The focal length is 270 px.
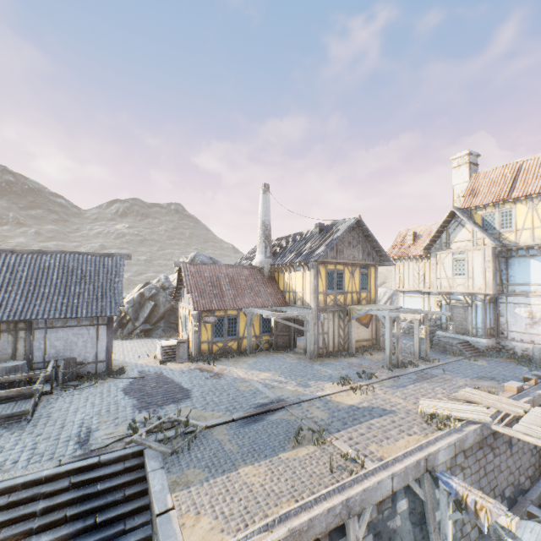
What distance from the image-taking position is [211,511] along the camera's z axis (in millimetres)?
5477

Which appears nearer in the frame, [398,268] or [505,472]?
[505,472]

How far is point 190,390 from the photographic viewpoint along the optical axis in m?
11.4

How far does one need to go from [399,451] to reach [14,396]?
13.2 m

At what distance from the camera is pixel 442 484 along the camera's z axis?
22.3ft

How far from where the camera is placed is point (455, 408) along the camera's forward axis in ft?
31.6

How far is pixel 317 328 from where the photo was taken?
16.5 m

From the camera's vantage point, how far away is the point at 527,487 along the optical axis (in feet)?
32.4

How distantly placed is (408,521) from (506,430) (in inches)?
172

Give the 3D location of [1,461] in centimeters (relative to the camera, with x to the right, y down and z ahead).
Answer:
(-683, 486, 687)

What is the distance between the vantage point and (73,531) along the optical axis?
5.82 m

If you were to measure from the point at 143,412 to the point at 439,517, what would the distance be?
9.46 m

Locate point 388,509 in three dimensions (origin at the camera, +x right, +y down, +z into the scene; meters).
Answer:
(2.85, 5.77, 6.54)

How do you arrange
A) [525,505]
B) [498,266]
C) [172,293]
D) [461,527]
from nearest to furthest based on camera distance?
[461,527], [525,505], [498,266], [172,293]

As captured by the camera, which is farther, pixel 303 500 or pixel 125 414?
pixel 125 414

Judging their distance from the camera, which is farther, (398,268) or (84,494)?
(398,268)

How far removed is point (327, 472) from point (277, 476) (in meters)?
1.24

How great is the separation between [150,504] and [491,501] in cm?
790

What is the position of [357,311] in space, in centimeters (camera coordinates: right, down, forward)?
(545, 256, 1686)

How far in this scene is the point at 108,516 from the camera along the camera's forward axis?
6148 mm

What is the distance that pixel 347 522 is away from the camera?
5.82 meters

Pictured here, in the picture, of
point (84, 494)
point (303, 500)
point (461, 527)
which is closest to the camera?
point (303, 500)

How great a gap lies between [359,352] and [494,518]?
39.2 ft
